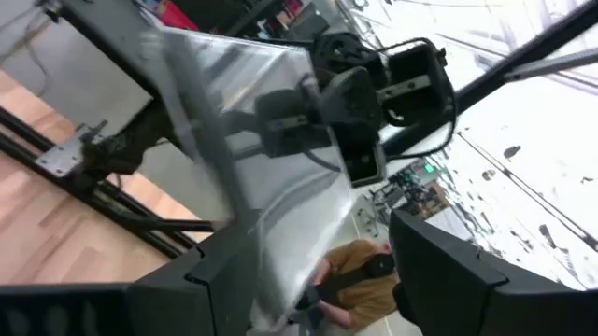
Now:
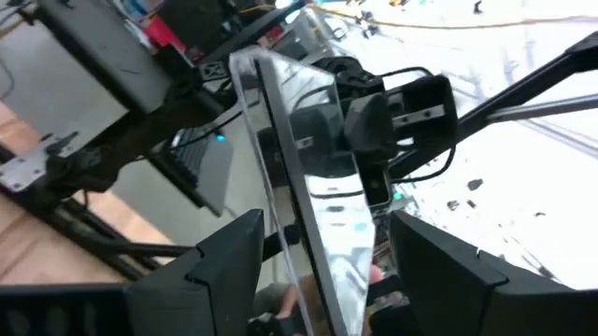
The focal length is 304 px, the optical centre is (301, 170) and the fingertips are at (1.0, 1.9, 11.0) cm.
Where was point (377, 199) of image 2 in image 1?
[365, 173]
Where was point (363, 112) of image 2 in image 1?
[340, 87]
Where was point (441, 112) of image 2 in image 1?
[426, 82]
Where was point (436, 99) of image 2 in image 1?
[421, 69]
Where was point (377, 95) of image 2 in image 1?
[358, 69]
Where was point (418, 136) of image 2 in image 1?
[407, 108]
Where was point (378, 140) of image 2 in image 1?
[364, 114]
